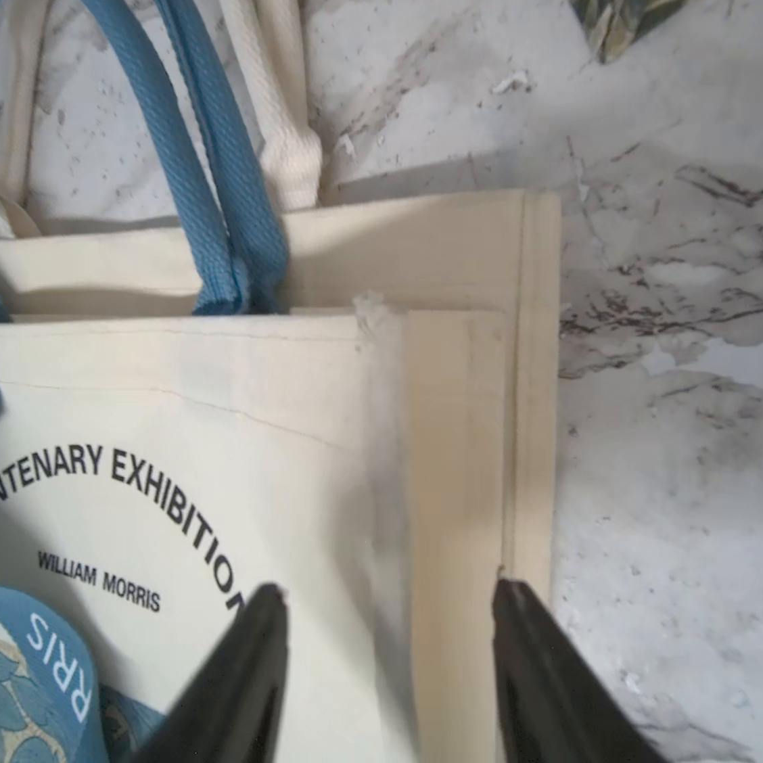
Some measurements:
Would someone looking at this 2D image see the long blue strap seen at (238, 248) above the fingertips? Yes.
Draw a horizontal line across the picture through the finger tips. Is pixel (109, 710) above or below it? Below.
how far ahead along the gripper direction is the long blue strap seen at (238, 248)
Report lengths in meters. 0.087m.
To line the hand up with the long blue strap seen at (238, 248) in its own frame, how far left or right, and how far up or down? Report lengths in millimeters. Left: 48mm; up: 50mm.
